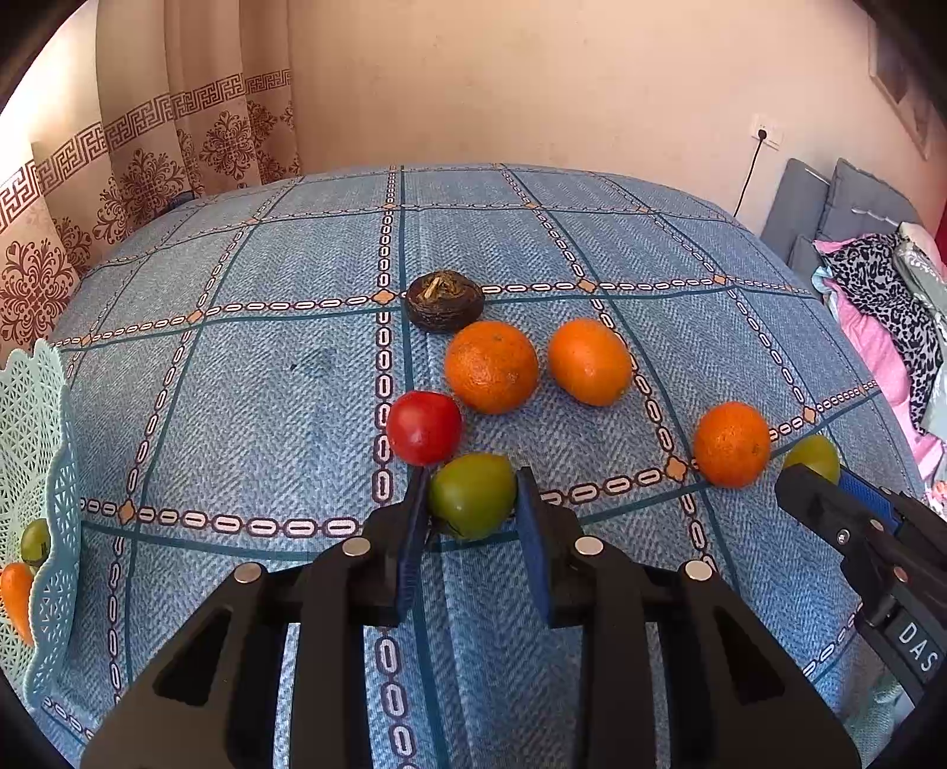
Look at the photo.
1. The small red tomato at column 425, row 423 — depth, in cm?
Around 12.8 centimeters.
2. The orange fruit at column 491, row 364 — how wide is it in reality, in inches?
1.5 inches or so.
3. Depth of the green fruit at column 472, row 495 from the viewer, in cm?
Roughly 10.8 centimeters.
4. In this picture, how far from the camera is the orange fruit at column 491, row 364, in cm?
13.9 centimeters or so.
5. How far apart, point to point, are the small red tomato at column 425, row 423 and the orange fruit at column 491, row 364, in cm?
approx 3.4 centimeters
